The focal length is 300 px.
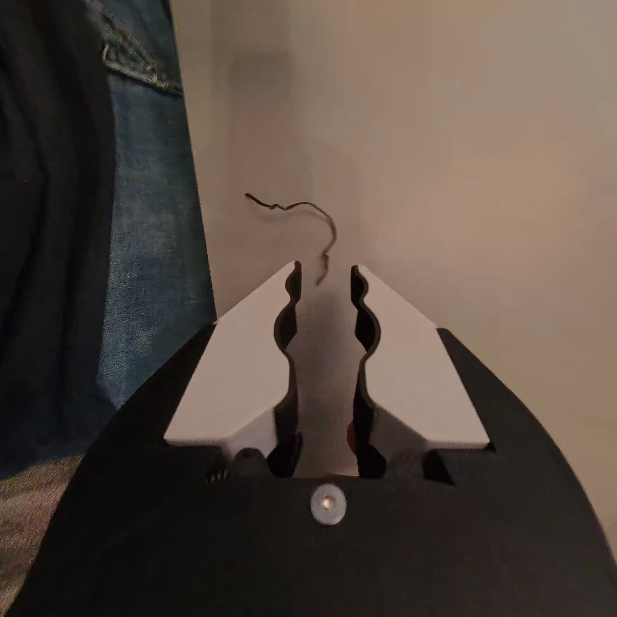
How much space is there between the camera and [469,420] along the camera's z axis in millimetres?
66

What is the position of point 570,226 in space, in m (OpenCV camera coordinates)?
(0.166, -0.052, 0.178)

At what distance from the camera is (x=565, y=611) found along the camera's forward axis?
3.9 centimetres

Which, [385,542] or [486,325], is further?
[486,325]

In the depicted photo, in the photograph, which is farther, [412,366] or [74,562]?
[412,366]

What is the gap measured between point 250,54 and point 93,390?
0.766 feet

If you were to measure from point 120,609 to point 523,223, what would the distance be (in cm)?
22.8

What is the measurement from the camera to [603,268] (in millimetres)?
176

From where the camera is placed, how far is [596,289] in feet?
0.572

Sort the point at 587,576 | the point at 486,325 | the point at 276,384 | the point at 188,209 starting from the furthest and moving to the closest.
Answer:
the point at 188,209
the point at 486,325
the point at 276,384
the point at 587,576

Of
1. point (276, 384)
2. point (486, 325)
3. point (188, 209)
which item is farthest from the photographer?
point (188, 209)

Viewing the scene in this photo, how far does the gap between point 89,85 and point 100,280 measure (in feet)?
0.365

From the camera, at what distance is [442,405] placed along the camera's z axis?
6.9cm

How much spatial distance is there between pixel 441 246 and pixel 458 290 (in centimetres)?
2.8

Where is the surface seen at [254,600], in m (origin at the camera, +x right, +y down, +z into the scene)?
(-0.007, 0.039, 0.042)

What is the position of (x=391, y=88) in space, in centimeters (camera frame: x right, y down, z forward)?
(5.4, -14.1, 18.3)

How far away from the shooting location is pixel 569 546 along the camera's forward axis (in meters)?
0.047

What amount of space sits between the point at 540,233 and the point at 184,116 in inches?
9.77

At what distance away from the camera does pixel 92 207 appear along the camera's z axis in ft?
0.594

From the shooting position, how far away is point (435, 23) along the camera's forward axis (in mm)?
188

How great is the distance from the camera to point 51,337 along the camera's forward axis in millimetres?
171

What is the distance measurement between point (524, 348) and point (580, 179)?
118 mm
